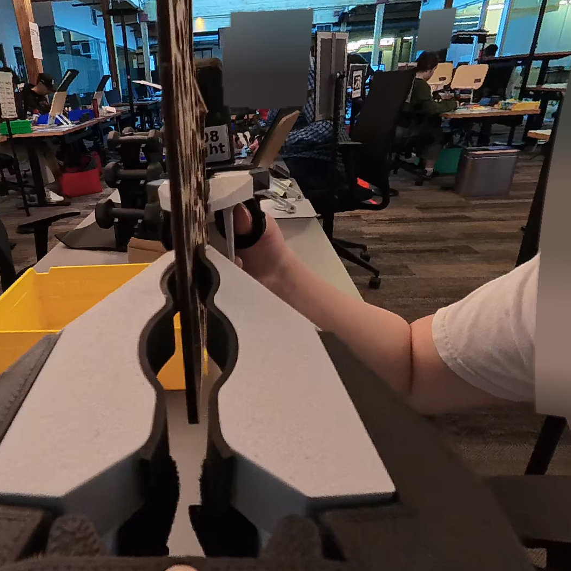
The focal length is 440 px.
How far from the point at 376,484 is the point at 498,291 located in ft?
1.370

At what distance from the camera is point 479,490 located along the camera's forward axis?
0.236 feet

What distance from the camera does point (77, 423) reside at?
0.226ft

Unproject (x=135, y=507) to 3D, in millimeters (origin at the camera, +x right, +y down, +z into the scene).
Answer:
(-27, 39, 73)

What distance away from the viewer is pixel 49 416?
2.72 inches

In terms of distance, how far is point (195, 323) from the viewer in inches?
4.91

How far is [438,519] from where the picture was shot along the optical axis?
0.218 feet

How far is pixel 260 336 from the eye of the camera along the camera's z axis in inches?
3.74

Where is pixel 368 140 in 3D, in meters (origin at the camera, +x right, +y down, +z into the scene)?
(0.390, -0.747, 2.406)

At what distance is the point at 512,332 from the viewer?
0.430 metres

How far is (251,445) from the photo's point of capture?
0.071 metres

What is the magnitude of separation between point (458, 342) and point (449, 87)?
5321 mm

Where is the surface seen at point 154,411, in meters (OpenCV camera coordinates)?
(-0.024, 0.023, 0.074)

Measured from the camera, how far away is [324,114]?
1.811 meters
